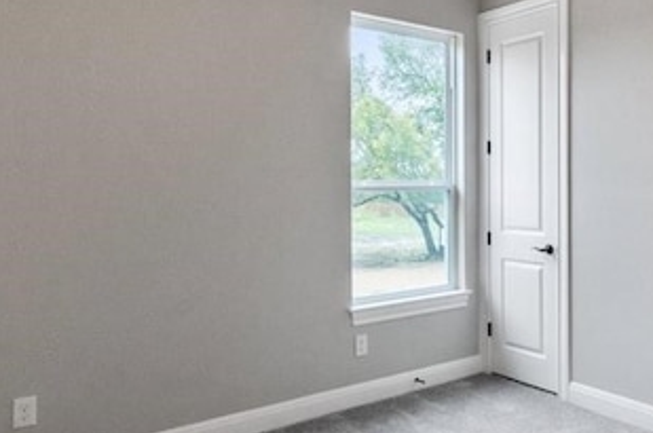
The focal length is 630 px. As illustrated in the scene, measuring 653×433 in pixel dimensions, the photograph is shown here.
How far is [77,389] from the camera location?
118 inches

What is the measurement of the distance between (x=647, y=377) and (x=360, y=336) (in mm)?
1574

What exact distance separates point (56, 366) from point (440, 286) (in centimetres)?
220

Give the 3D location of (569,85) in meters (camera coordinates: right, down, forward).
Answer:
(1.41, -0.76, 3.44)

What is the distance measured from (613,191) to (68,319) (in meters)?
2.71

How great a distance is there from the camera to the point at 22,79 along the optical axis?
280 centimetres

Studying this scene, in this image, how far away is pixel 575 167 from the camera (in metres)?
3.44

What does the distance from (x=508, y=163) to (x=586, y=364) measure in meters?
1.29

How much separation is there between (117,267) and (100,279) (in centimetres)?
8

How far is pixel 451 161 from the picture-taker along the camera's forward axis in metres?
4.08

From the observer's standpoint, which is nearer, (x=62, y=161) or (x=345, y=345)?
(x=62, y=161)

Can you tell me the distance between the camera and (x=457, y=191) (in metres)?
4.09

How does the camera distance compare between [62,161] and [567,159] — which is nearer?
[62,161]

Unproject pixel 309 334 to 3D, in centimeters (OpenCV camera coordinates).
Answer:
(-7, 63, 354)

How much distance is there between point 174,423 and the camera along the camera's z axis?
320 cm

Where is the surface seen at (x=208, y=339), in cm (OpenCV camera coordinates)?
(-55, 59, 327)

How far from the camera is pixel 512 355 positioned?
13.0 ft

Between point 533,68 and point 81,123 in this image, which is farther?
point 533,68

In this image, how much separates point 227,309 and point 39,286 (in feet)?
2.72

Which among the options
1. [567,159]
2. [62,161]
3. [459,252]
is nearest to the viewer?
[62,161]

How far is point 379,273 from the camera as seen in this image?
3.84 metres

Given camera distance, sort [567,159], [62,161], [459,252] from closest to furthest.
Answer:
[62,161]
[567,159]
[459,252]

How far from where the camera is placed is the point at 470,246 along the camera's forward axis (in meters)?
4.12
